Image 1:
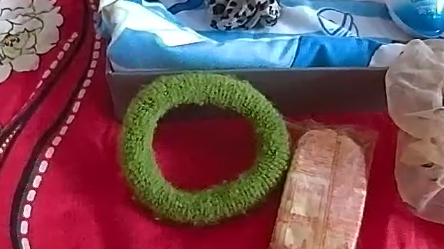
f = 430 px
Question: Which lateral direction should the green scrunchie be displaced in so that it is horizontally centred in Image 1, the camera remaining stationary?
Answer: right

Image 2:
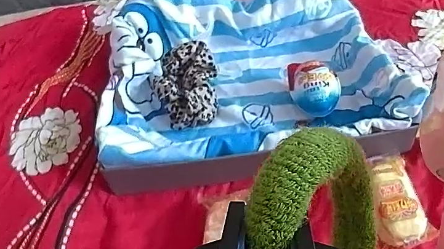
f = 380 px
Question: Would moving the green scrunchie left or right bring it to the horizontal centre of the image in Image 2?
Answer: left

